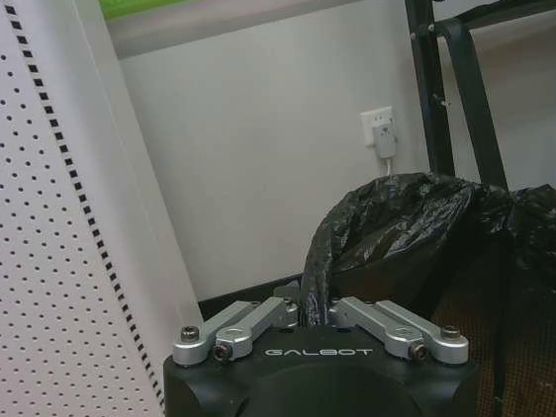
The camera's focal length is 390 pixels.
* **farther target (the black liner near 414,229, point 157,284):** point 157,284
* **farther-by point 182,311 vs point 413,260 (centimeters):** 43
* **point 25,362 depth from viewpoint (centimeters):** 47
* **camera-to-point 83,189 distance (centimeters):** 44
